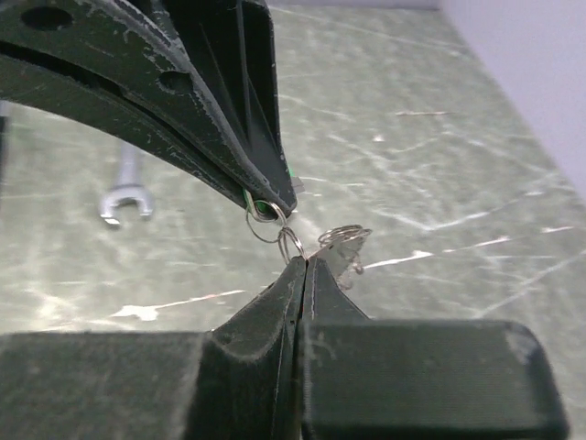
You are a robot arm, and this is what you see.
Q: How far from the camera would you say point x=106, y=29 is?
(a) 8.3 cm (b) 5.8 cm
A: (a) 8.3 cm
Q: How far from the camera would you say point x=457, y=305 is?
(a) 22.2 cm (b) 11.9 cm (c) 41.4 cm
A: (c) 41.4 cm
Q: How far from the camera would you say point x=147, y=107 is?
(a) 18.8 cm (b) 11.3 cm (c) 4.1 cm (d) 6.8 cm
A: (b) 11.3 cm
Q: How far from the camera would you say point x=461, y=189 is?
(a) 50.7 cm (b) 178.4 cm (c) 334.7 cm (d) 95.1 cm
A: (a) 50.7 cm
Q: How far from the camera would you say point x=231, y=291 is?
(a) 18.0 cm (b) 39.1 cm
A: (b) 39.1 cm
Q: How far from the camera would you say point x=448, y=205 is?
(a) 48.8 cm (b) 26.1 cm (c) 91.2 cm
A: (a) 48.8 cm
